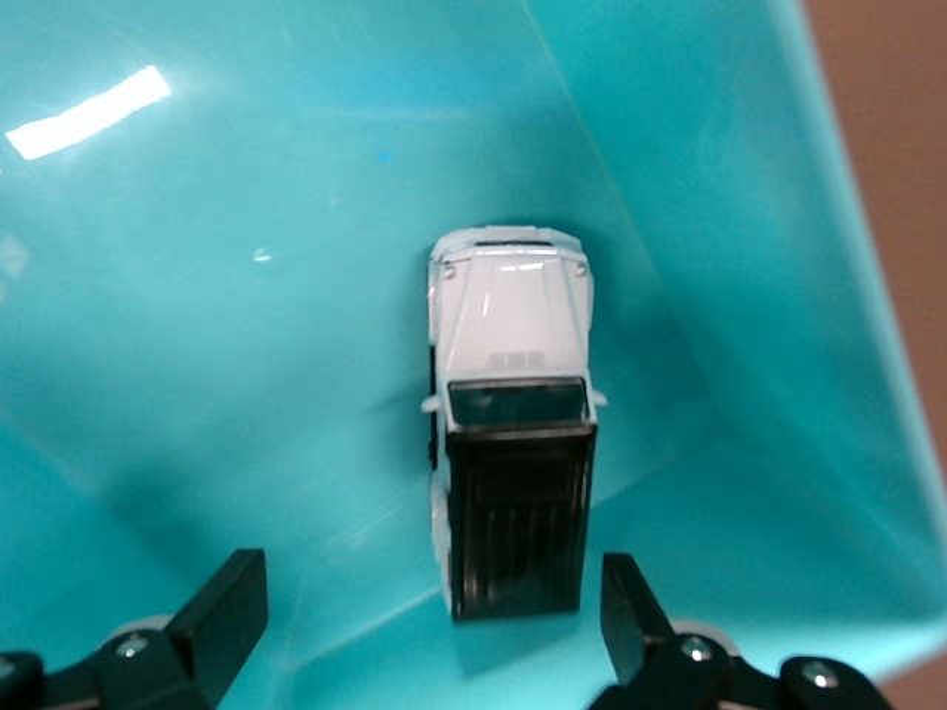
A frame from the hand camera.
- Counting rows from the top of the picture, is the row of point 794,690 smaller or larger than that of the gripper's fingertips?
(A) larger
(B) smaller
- A
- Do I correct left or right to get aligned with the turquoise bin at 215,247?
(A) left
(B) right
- A
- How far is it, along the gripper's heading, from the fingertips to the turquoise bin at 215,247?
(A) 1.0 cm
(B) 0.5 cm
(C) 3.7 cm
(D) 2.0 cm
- C
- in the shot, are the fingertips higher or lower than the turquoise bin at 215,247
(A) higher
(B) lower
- B
